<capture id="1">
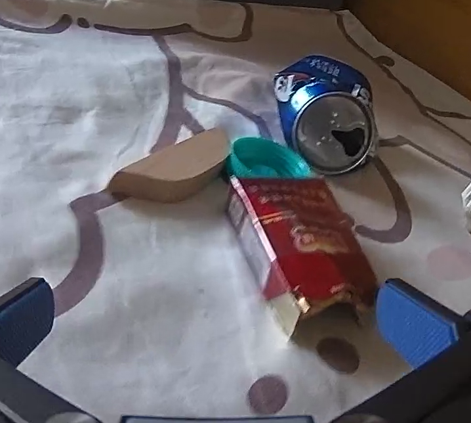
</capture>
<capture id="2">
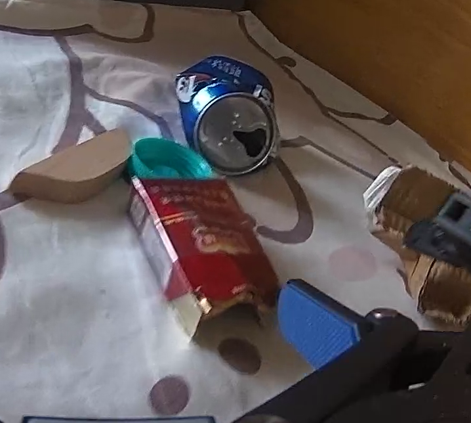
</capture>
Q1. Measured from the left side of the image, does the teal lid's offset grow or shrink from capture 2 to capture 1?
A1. grow

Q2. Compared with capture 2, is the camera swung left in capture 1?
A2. yes

